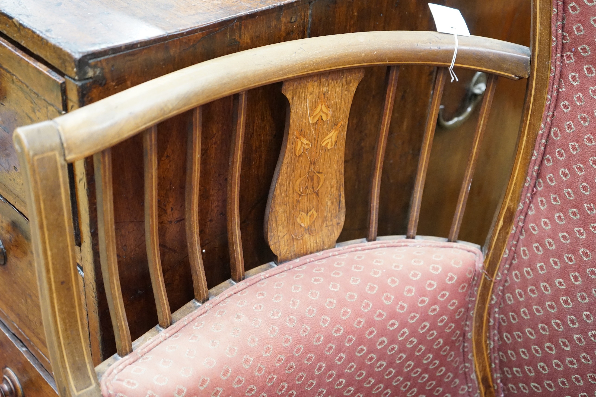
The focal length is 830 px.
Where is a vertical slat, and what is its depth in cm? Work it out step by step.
Location: (111, 250)
Endpoints: (100, 152), (121, 356)
Span in pixels = sqrt((121 - 100)^2 + (356 - 152)^2) = 205 px
Physical span: about 15.1 cm
Depth = focal length * physical span / span in pixels = 830 * 15.1 / 205 = 61.1 cm
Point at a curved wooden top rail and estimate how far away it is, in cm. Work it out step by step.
Location: (271, 70)
Endpoints: (56, 120), (528, 49)
Span in pixels = sqrt((528 - 56)^2 + (120 - 49)^2) = 477 px
Physical span: about 36.8 cm
Depth = focal length * physical span / span in pixels = 830 * 36.8 / 477 = 64.0 cm
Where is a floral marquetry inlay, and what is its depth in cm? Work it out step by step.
Location: (311, 165)
Endpoints: (292, 258), (328, 72)
Span in pixels = sqrt((328 - 292)^2 + (258 - 72)^2) = 189 px
Physical span: about 16.7 cm
Depth = focal length * physical span / span in pixels = 830 * 16.7 / 189 = 73.3 cm
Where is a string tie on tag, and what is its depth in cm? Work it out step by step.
Location: (453, 62)
Endpoints: (452, 82), (455, 33)
Span in pixels = sqrt((455 - 452)^2 + (82 - 33)^2) = 49 px
Physical span: about 4.3 cm
Depth = focal length * physical span / span in pixels = 830 * 4.3 / 49 = 72.8 cm
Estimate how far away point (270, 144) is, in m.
0.78
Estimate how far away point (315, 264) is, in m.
0.76
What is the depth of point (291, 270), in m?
0.75
